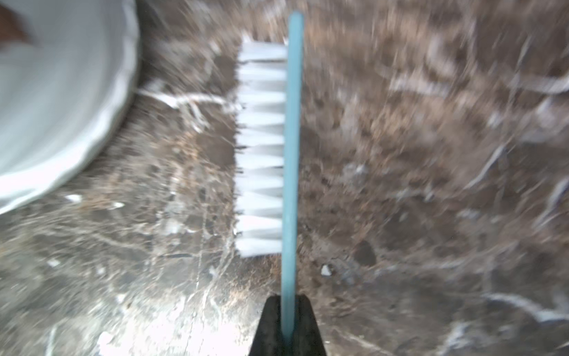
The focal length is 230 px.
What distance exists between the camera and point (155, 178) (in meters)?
0.16

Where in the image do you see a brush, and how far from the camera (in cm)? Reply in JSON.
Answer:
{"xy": [292, 138], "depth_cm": 6.3}

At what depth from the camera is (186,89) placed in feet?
0.56

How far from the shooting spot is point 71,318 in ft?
0.50

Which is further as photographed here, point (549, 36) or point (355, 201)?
point (549, 36)

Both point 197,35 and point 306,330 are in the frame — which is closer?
point 306,330

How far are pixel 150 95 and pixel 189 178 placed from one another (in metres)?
0.07

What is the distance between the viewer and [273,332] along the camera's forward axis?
0.241ft

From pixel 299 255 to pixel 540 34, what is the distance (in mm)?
260

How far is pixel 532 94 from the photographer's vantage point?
185mm

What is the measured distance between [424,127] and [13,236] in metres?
0.30

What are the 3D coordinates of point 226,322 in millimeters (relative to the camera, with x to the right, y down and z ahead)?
(-38, 89, 156)

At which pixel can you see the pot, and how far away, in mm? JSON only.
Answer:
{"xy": [44, 83], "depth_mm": 113}

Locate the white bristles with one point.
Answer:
(261, 146)

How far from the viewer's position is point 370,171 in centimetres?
17.1

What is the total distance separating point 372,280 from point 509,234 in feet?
0.35

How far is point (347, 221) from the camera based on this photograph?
0.546ft

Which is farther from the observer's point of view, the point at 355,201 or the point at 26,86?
the point at 355,201

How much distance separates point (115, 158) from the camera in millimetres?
163

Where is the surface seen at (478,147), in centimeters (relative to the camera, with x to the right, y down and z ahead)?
(14.8, -2.2, 17.8)
